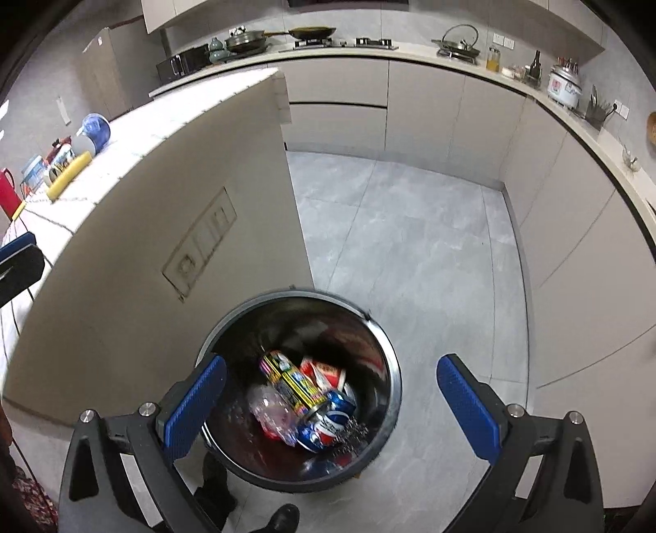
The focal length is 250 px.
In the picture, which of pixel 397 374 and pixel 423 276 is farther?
pixel 423 276

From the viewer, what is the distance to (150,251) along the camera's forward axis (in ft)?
0.89

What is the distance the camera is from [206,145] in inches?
11.69

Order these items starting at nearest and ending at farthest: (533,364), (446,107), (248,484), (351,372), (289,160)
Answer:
(351,372)
(248,484)
(533,364)
(446,107)
(289,160)

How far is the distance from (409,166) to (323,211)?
74.6 centimetres

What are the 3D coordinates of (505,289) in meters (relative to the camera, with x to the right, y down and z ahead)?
(0.861, 0.032, 1.024)

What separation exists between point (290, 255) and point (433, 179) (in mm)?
1235

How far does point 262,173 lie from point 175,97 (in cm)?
30.2

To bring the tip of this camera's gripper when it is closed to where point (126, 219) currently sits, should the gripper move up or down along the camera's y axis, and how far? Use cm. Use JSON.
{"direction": "up", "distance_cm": 10.9}

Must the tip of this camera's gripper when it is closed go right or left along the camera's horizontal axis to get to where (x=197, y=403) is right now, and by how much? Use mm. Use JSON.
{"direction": "left", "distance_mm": 51}

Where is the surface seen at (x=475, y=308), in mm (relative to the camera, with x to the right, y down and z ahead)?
(651, 112, 991)

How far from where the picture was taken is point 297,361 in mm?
463

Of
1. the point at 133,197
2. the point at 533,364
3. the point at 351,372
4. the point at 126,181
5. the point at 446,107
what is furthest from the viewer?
the point at 446,107

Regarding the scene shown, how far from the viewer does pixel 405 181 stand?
1.47 meters

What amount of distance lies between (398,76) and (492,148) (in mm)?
724

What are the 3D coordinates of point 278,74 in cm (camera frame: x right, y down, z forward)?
(-10.3, -41.5, 36.4)

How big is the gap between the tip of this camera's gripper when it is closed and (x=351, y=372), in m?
0.34

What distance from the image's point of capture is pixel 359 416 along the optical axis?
419 millimetres

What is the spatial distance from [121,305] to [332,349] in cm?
34.5

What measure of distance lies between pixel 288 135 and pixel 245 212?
150.0cm

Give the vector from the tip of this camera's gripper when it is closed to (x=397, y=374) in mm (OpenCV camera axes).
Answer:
(72, 62, 123)

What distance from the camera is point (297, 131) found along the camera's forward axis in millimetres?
1574

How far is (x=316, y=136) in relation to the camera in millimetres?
1577

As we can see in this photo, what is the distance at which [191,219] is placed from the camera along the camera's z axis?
339mm

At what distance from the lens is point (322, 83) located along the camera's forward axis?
119.9 centimetres

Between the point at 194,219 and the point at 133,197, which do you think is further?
the point at 194,219

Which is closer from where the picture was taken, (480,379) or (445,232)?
(480,379)
